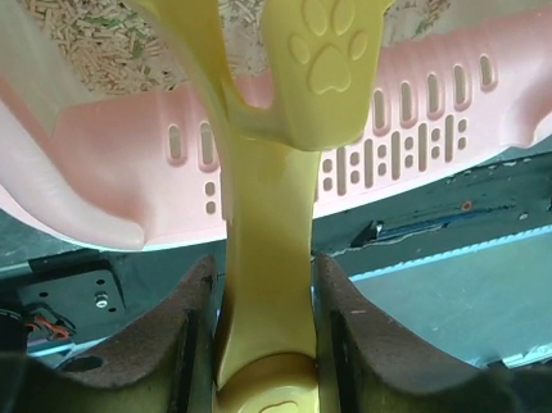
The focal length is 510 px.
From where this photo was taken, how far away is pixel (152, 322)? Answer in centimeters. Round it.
Maybe 10 cm.
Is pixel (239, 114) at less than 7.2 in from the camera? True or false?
True.
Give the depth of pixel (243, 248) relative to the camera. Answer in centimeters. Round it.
Around 11 cm.
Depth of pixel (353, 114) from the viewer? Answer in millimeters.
Depth: 90 mm.
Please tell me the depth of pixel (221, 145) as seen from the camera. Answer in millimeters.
About 103 mm from the camera.
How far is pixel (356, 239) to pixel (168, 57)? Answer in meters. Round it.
~0.24 m
